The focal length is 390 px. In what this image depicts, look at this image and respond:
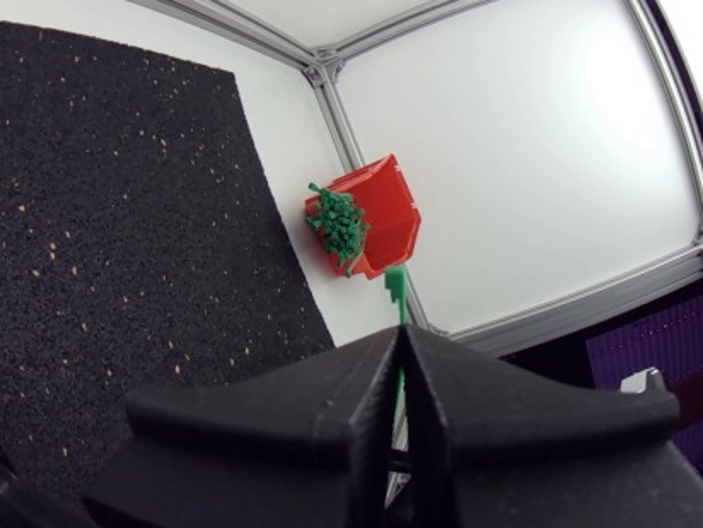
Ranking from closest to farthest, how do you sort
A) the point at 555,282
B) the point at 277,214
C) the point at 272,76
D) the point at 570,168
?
the point at 277,214, the point at 272,76, the point at 570,168, the point at 555,282

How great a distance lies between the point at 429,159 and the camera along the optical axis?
2.617 ft

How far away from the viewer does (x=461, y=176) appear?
2.576 ft

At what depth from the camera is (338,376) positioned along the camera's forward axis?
6.6 cm

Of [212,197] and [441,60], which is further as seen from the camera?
[441,60]

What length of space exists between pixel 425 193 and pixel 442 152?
0.097 meters

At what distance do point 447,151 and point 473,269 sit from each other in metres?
0.266

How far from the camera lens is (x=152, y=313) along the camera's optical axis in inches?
10.81

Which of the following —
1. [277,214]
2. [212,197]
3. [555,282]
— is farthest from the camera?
[555,282]

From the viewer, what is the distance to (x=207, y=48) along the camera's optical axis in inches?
17.98

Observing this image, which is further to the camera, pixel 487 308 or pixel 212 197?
pixel 487 308

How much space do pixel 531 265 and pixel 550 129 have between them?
30.2 cm

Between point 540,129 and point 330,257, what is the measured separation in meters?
0.510

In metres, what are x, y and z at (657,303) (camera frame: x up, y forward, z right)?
(-0.325, 2.062, 2.098)

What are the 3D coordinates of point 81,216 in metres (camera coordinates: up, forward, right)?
(0.030, 0.233, -0.201)

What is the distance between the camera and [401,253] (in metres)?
0.603

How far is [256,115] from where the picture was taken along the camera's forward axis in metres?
0.540

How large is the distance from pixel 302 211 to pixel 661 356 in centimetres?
293.5

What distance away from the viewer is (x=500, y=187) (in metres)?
0.764

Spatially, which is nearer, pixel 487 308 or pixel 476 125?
pixel 476 125

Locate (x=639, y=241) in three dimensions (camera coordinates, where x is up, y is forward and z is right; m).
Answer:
(0.038, 0.690, 0.637)

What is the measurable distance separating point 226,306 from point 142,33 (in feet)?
1.049

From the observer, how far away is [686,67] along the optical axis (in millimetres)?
493
